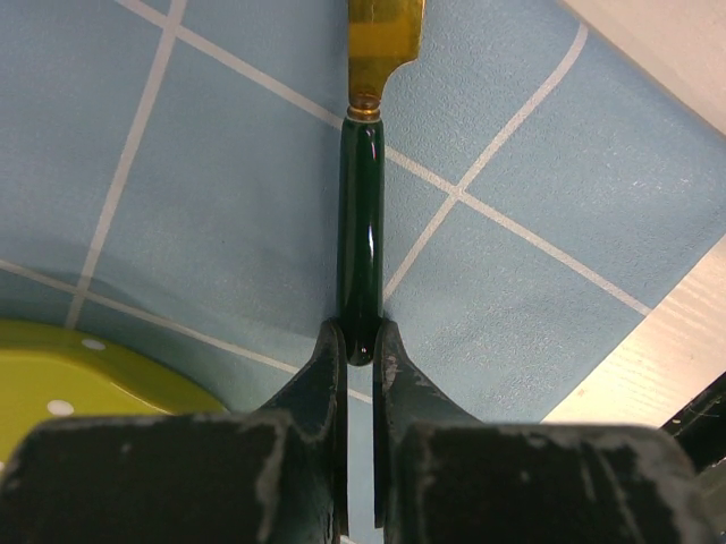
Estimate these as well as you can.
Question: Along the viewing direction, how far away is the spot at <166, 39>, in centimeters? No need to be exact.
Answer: Close to 10 centimeters.

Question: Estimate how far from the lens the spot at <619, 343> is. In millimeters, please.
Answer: It's 166 millimeters away.

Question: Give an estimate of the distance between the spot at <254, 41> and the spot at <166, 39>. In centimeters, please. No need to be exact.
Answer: roughly 2 centimeters

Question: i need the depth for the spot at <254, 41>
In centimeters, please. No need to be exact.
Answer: Somewhere near 10 centimeters.

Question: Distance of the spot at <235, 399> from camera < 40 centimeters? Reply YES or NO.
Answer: YES.

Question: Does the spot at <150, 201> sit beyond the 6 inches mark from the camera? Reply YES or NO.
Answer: NO.

